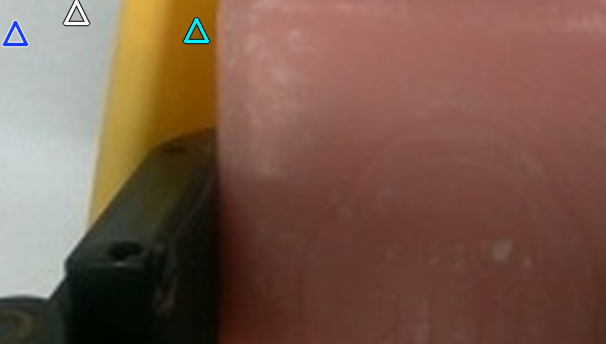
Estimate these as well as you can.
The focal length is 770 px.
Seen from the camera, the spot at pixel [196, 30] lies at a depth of 0.103 m.
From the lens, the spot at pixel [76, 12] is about 0.136 m away.
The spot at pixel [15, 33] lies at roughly 0.138 m from the camera.
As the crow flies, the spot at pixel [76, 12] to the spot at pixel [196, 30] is 0.042 m.
